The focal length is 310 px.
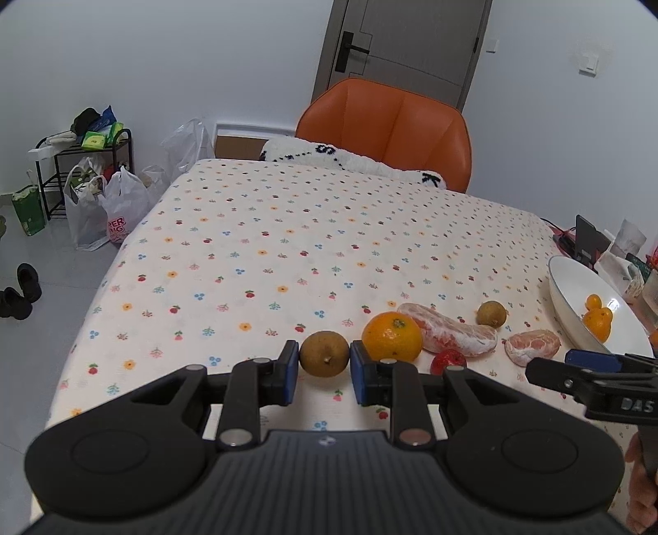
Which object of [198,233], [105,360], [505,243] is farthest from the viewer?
[505,243]

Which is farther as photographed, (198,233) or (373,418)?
(198,233)

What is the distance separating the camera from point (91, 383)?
0.132m

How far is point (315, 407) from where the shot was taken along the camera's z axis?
0.531 ft

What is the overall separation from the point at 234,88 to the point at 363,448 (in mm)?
1686

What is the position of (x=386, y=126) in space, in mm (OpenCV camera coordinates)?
(164, -411, 769)

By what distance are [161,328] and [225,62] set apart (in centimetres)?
158.2

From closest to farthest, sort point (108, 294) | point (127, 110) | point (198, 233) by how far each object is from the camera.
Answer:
point (108, 294), point (198, 233), point (127, 110)

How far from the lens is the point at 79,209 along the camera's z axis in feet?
3.558

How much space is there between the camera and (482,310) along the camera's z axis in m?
0.238

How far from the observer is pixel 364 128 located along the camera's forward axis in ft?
2.528

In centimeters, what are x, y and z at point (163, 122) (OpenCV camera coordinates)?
(-89.3, -83.7, 134.8)

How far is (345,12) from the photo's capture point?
44.06 inches

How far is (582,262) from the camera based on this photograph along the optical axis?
16.35 inches

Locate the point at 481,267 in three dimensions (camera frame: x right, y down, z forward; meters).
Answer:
(0.178, -0.009, 0.322)

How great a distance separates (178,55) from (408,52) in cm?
121.5

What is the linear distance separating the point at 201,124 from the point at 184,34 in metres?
0.547

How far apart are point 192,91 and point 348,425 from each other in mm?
1695

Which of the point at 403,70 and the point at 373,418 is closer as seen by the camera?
the point at 373,418

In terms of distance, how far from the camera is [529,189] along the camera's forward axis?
1085mm

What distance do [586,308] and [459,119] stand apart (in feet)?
1.996

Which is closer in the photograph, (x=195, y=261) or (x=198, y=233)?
(x=195, y=261)

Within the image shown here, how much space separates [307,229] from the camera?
0.310 m
